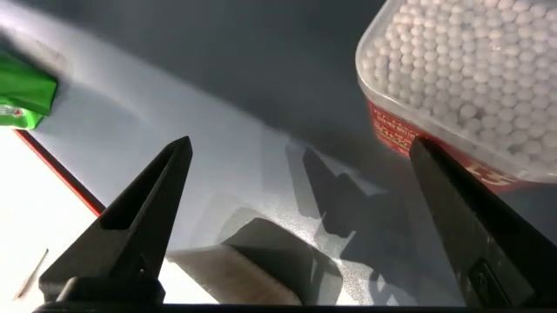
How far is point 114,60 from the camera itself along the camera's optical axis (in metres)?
0.32

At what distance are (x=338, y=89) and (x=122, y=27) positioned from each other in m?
0.28

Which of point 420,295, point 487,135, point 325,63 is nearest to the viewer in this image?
point 487,135

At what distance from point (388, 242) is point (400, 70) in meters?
0.11

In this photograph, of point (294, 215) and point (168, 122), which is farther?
point (168, 122)

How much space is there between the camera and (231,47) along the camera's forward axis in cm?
25.8

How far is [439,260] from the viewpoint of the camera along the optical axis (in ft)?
0.53

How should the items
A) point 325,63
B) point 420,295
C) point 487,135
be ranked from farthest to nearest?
1. point 325,63
2. point 420,295
3. point 487,135

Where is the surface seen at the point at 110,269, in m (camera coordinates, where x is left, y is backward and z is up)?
(0.041, -0.069, -0.027)

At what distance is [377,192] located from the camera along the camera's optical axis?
0.18 m

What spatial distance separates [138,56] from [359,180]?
26.4cm

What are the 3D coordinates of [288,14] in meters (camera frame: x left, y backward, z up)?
(-0.008, -0.240, 0.120)

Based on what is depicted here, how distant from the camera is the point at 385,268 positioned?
17.2 cm

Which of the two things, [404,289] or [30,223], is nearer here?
[404,289]

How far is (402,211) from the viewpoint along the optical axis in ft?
0.57

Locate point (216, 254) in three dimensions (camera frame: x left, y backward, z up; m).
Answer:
(0.040, -0.181, -0.062)

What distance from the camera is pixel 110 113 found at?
0.30 meters

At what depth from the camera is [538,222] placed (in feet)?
0.49

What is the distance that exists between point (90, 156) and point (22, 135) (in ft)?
0.44

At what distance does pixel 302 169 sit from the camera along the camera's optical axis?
0.677 ft

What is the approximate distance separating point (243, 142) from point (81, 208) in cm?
18.6

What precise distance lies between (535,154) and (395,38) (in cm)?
6.5
